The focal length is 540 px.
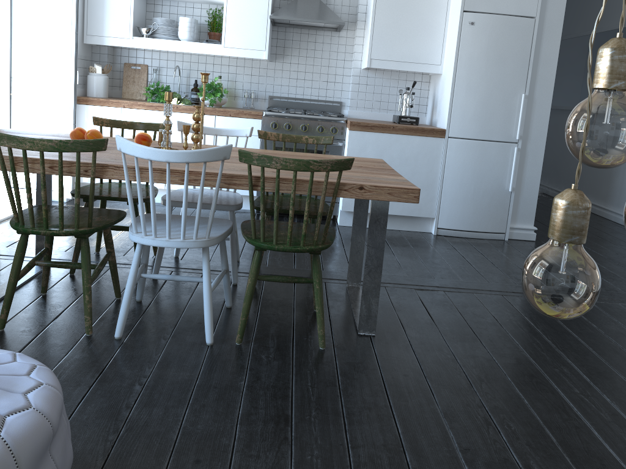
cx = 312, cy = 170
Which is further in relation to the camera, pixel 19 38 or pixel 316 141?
pixel 19 38

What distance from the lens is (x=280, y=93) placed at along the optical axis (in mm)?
5095

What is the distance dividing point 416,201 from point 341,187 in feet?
1.03

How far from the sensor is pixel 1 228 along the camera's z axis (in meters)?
3.61

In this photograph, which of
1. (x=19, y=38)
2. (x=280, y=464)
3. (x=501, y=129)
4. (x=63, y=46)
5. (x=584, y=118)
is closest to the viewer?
(x=584, y=118)

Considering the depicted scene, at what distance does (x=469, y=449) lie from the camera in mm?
1693

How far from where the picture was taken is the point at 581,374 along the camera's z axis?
2.26 meters

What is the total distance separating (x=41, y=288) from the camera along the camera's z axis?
8.47 feet

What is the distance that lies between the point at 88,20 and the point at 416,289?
3.51 m

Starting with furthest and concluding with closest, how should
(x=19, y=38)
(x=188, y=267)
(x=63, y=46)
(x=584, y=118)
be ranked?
(x=19, y=38)
(x=63, y=46)
(x=188, y=267)
(x=584, y=118)

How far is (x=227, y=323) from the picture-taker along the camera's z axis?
96.4 inches

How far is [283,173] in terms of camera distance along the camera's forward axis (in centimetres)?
234

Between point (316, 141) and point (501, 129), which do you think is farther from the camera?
point (501, 129)

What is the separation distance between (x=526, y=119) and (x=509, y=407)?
2964mm

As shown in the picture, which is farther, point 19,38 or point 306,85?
point 19,38

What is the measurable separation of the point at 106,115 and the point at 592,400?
158 inches

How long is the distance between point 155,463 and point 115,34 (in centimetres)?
388

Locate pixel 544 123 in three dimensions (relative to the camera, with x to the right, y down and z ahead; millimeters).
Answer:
(1901, -384, 4422)

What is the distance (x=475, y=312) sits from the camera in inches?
112

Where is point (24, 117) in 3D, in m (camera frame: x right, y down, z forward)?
(-7.00, -1.28, 13.04)

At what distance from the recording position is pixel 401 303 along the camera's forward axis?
2877 mm

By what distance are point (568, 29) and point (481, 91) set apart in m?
3.65

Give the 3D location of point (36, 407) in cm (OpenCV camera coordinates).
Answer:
(-59, 51, 116)
